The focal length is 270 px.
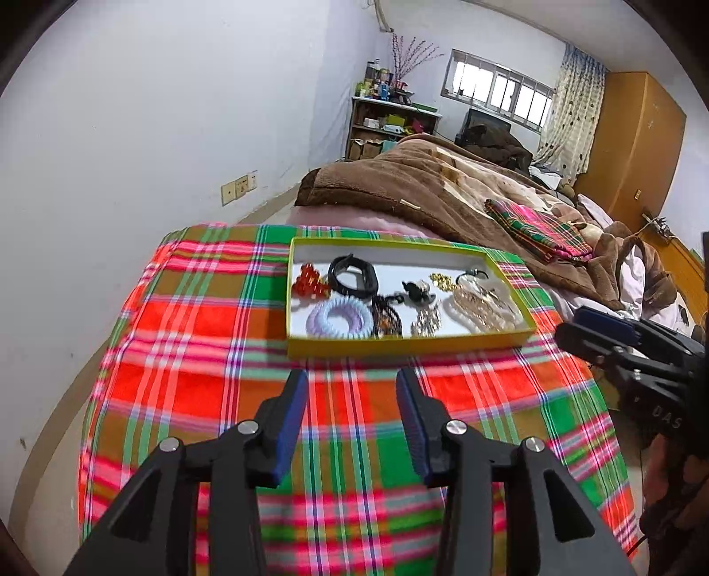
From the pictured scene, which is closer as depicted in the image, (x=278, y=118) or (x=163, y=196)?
(x=163, y=196)

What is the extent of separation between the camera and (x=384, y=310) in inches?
10.82

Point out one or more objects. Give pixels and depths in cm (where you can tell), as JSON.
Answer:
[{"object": "black band", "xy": [352, 275]}, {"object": "wooden wardrobe", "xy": [633, 146]}, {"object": "brown blanket", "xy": [425, 186], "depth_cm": 58.9}, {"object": "folded plaid cloth", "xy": [536, 233], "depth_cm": 59.1}, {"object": "silver chain", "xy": [426, 321]}, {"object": "shallow yellow-rimmed box", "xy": [399, 343], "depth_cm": 23.1}]

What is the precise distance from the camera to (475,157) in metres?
1.44

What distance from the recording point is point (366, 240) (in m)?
0.33

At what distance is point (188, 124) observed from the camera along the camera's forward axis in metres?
0.64

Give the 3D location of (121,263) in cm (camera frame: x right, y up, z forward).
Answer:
(-69.6, 12.6, 60.7)

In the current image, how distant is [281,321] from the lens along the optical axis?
0.26m

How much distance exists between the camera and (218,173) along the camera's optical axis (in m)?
0.90

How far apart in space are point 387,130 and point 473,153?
71.7 cm

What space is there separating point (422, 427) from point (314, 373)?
155 millimetres

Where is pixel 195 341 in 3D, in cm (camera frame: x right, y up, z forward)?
(-14.3, -3.5, 22.3)

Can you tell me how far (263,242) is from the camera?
1.142 feet

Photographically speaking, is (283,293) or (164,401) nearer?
(164,401)

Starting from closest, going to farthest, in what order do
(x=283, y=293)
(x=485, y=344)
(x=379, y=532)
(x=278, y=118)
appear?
(x=379, y=532) < (x=485, y=344) < (x=283, y=293) < (x=278, y=118)

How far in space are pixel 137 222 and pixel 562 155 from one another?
3.04 m

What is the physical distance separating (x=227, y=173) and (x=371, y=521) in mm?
1179

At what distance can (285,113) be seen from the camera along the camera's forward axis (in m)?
1.11
